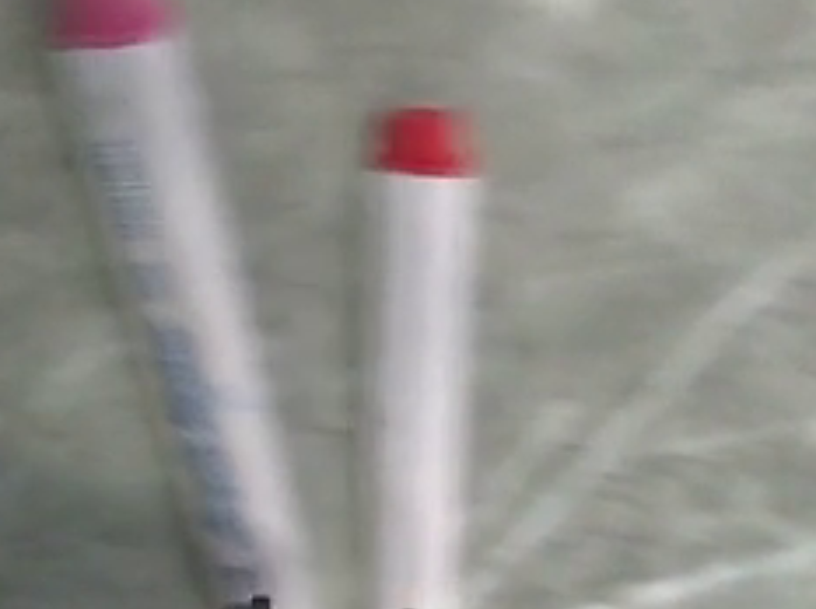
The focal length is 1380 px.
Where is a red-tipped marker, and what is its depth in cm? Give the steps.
Pixel: (411, 383)
Endpoints: (357, 373), (469, 378)
Apparent span = √((469 − 357)² + (378 − 373)²) = 112 px
Physical span ≈ 1.6 cm
Distance from the camera = focal length × physical span ÷ apparent span = 1380 × 1.6 ÷ 112 = 19.7 cm
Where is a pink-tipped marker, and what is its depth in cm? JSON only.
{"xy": [176, 295], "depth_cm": 16.4}
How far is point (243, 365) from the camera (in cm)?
17.4
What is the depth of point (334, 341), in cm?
18.9
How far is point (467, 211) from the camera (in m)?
0.194
